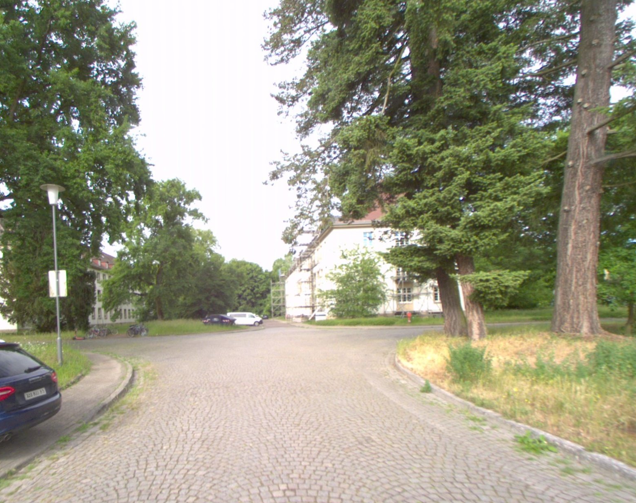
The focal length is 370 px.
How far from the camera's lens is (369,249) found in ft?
144

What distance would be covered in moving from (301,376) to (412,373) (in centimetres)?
276

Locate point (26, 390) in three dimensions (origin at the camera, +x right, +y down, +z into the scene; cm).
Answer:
(-367, 170, 390)

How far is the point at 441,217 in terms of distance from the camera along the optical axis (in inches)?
473

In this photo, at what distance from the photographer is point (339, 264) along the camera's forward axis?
156 feet

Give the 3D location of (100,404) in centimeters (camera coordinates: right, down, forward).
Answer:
(-433, 298, 641)

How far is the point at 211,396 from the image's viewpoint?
7179mm

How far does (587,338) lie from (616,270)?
1.97m

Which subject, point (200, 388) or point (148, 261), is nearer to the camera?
point (200, 388)

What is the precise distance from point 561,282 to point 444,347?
3589 mm

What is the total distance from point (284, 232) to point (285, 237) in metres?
0.81

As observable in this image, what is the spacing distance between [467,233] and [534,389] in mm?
5700

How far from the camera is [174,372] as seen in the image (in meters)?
10.4

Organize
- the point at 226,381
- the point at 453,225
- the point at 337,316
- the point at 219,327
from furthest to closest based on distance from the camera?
the point at 337,316 > the point at 219,327 > the point at 453,225 > the point at 226,381

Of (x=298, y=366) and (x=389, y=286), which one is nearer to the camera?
(x=298, y=366)

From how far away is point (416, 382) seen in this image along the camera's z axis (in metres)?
8.69

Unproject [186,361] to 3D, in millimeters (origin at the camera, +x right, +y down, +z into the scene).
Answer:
(-4906, 4028, 12856)

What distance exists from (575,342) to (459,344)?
9.19ft

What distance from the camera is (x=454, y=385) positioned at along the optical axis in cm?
722

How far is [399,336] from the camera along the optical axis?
2374cm

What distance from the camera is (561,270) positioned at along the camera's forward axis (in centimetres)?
1250

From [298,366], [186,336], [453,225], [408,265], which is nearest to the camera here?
[298,366]
